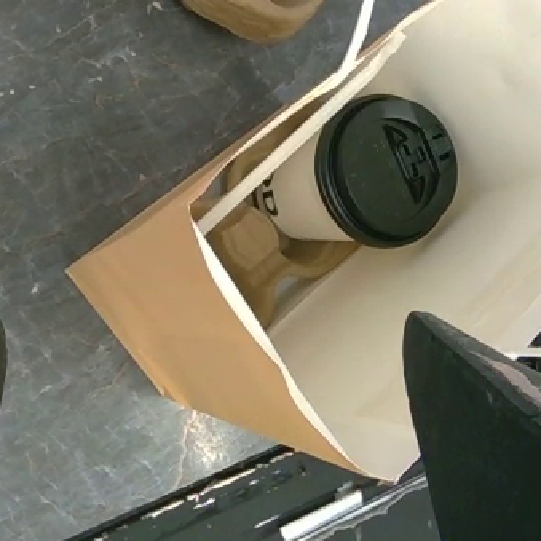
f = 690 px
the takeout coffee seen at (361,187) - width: 10.2 centimetres.
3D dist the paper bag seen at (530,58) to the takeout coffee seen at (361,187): 10.6 centimetres.
